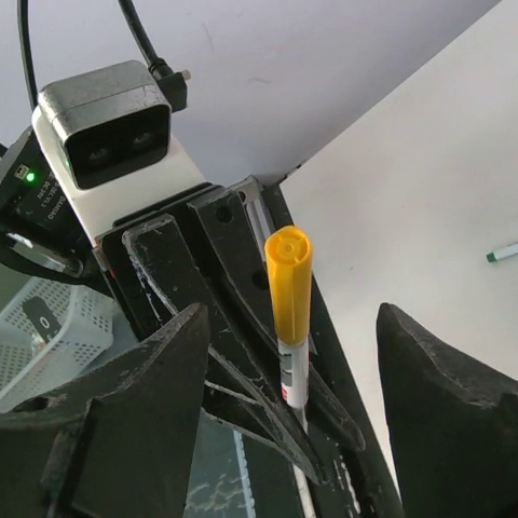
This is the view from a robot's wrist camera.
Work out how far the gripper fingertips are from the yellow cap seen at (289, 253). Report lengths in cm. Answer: 3.2
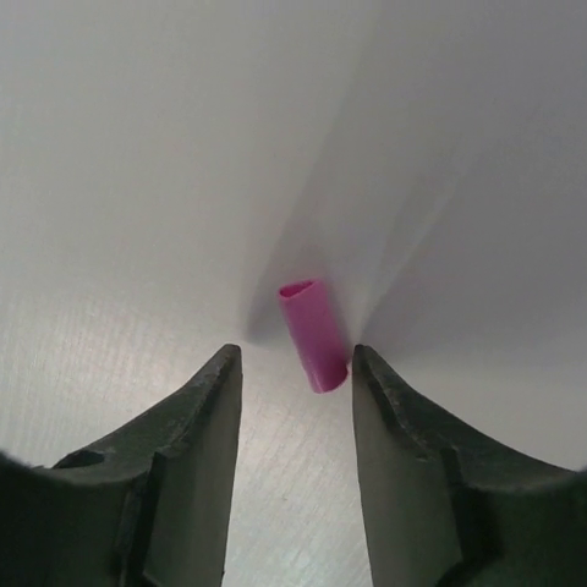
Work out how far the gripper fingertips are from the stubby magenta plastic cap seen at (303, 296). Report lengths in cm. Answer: 1.7
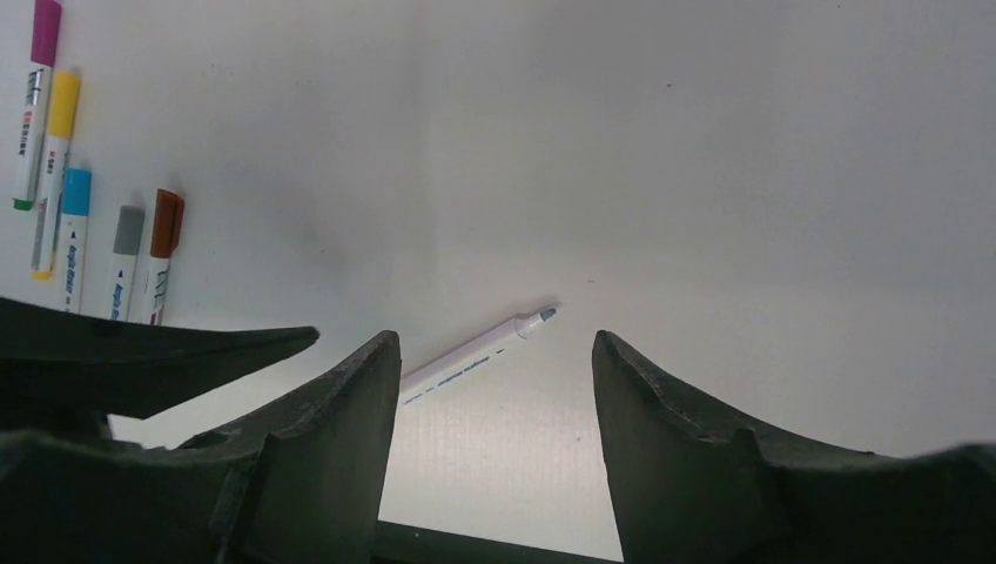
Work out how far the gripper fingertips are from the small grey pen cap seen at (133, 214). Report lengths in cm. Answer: 29.3
